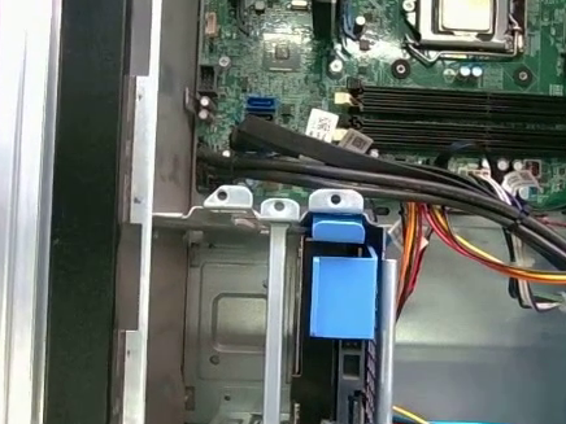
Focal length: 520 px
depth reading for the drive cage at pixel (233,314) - 315 millimeters
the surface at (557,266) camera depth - 230 millimeters
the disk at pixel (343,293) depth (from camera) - 162 millimeters
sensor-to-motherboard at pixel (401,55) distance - 309 millimeters
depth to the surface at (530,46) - 305 millimeters
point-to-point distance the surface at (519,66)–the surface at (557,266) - 137 millimeters
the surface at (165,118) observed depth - 251 millimeters
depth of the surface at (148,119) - 159 millimeters
